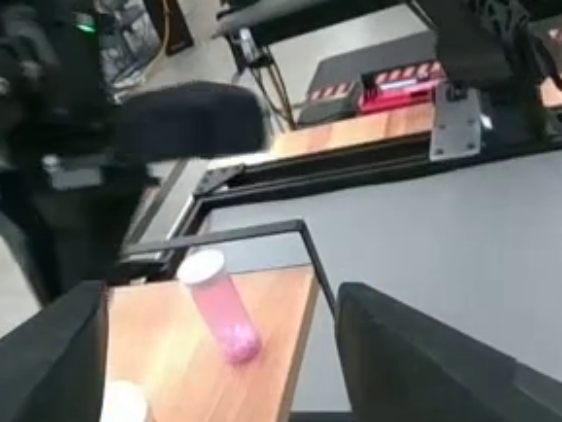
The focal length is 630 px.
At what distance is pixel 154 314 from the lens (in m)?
0.409

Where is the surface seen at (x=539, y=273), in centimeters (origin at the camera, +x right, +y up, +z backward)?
(20.0, -4.9, -54.1)

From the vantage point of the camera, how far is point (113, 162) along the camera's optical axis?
0.766ft

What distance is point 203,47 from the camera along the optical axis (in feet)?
14.289

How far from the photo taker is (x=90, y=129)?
24.4 centimetres

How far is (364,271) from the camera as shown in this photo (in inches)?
24.05

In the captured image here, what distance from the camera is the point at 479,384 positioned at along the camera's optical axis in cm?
7.4

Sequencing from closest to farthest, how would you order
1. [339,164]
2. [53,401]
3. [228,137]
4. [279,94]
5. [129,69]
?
[53,401] → [228,137] → [339,164] → [279,94] → [129,69]

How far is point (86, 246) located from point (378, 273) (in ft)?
1.252

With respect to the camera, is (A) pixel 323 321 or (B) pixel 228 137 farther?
(A) pixel 323 321

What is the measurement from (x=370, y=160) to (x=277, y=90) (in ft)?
1.867

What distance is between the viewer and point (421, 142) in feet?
2.461

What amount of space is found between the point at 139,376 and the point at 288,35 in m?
0.747

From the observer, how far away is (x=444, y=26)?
57.5 cm

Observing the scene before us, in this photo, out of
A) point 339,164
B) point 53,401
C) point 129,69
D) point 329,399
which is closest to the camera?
point 53,401

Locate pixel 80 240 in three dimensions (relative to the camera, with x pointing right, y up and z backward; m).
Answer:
(-0.086, -0.013, -0.259)

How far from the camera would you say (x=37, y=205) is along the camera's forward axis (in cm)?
24.6

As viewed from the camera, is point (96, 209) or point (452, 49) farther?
point (452, 49)

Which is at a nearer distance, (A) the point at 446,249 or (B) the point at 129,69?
(A) the point at 446,249

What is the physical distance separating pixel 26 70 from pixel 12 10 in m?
0.029

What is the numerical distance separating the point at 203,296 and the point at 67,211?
0.100 m

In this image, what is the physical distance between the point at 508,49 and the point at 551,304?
23.2 centimetres

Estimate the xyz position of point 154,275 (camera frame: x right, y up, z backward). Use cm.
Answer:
(-14.3, -7.2, -69.5)
